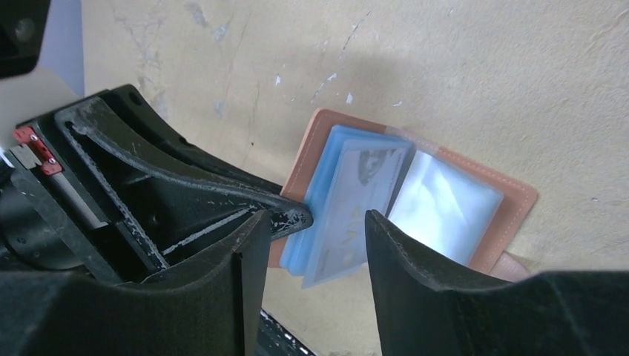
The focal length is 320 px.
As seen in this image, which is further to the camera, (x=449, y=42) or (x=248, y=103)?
(x=248, y=103)

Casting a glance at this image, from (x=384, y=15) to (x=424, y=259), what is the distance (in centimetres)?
17.5

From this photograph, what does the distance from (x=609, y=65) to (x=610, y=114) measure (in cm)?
2.2

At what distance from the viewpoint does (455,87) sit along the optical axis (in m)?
0.188

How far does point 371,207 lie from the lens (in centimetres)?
19.9

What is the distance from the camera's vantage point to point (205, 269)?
80 mm

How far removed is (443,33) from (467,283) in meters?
0.168

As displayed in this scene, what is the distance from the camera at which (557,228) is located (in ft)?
0.556

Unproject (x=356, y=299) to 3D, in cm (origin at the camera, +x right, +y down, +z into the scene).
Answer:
(2.9, 9.3, 26.0)

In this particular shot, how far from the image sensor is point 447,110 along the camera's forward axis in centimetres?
19.2

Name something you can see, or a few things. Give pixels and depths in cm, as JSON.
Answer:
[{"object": "card holder", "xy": [512, 199], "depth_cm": 18.0}]

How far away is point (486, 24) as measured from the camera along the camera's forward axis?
17.2 cm

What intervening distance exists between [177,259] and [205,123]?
0.206 metres

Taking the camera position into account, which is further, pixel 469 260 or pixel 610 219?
pixel 469 260

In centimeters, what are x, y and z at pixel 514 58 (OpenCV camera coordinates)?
(10.2, -6.6, 16.8)

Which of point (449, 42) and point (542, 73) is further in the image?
point (449, 42)

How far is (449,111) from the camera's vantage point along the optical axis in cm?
19.2

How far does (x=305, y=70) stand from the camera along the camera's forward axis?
24.8 cm
